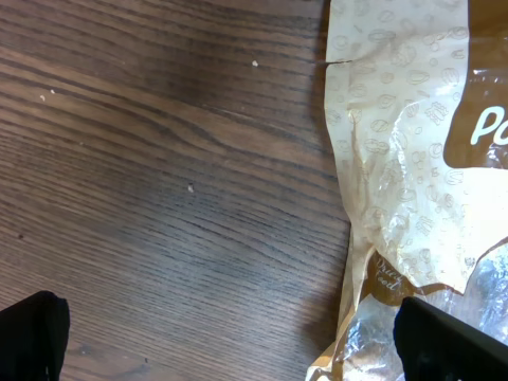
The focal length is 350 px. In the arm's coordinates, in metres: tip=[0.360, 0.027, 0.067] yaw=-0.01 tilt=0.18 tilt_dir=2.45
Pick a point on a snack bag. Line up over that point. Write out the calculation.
Snack bag: pixel (446, 75)
Spot straight below the gripper: (246, 210)
Offset right in the picture ≈ 0.065 m
Offset up in the picture ≈ 0.064 m
Picture right, in the arm's axes = (cos(yaw), sin(yaw)) = (cos(-0.01), sin(-0.01)) = (1.000, -0.010)
Picture up, in the arm's axes = (-sin(yaw), cos(yaw)) = (0.010, 1.000)
Move = offset right × picture right + offset up × picture up = 0.065 × (1.000, -0.010) + 0.064 × (0.010, 1.000) = (0.066, 0.063) m
Target = tip + move = (0.360, 0.027) + (0.066, 0.063) = (0.426, 0.090) m
Length of the move = √(0.066² + 0.063²) = 0.091 m
Lined up already (within 0.02 m)? 0.091 ≥ 0.02, so no
